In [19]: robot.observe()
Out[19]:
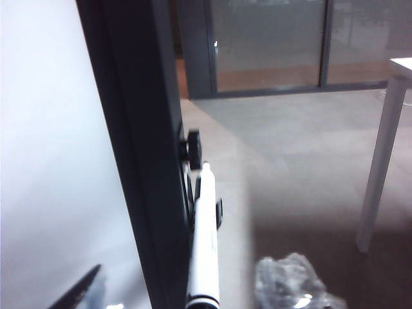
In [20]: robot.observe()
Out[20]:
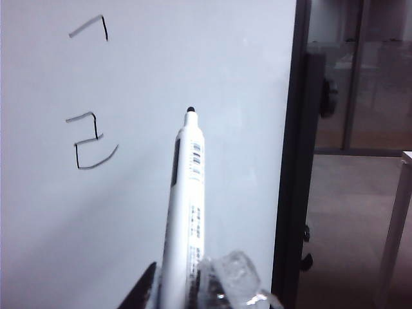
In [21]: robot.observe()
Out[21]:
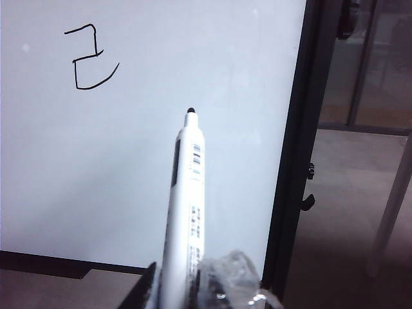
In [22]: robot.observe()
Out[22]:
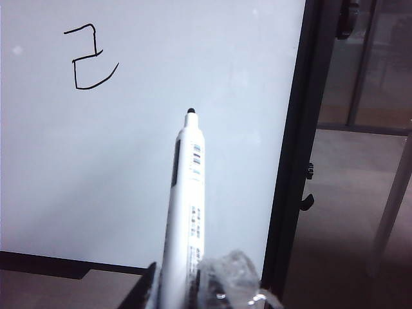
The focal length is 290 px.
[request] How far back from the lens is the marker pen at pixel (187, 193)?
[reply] 4.7 inches
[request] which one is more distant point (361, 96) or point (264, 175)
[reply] point (361, 96)
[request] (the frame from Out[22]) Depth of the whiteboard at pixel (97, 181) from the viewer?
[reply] 18.0 inches
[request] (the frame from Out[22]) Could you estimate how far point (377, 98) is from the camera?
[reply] 109.5 inches
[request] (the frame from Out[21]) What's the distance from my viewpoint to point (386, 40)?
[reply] 100.7 inches
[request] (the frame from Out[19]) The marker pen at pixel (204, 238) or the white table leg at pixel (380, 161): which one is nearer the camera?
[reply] the marker pen
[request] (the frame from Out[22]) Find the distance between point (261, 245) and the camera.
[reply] 19.2 inches
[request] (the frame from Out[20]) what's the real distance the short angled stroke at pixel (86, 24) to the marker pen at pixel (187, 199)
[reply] 12.8 inches
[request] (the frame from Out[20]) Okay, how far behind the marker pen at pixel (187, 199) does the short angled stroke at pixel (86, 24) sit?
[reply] 9.4 inches
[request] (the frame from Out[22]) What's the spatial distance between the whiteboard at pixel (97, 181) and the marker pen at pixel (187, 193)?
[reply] 14.8 inches
